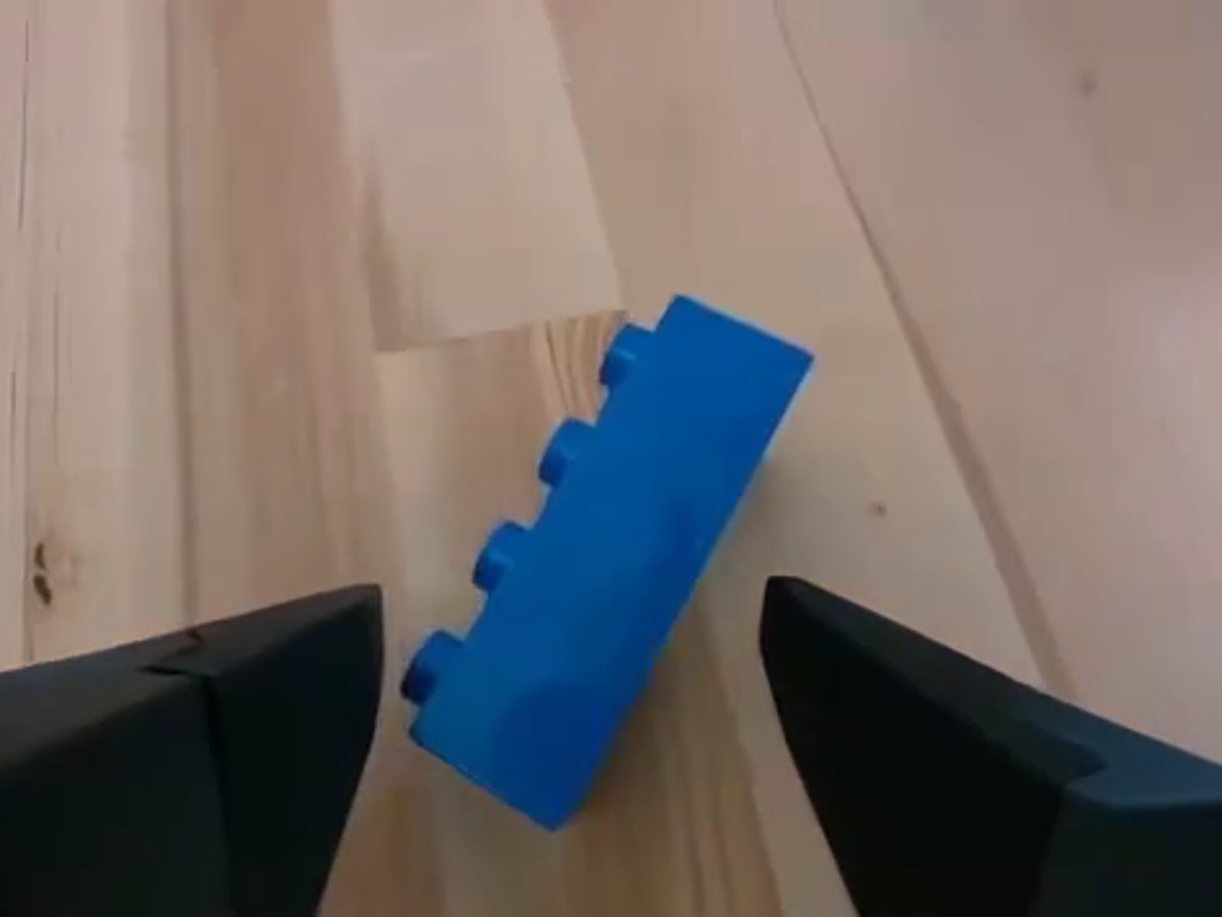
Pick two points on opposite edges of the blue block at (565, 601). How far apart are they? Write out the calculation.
Physical size ≈ 6.6 cm
Opposite edges: (472, 778), (719, 313)
Size in pixels = √((719 − 472)² + (778 − 313)²) = 527 px
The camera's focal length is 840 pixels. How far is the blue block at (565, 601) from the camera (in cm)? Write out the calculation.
Depth = focal length × physical size ÷ size in pixels = 840 × 6.6 ÷ 527 = 10.5 cm
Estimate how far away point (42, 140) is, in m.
0.164
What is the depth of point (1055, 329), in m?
0.132
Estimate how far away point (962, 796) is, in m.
0.067
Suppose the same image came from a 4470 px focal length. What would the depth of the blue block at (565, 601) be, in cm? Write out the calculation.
Depth = focal length × physical size ÷ size in pixels = 4470 × 6.6 ÷ 527 = 56.0 cm
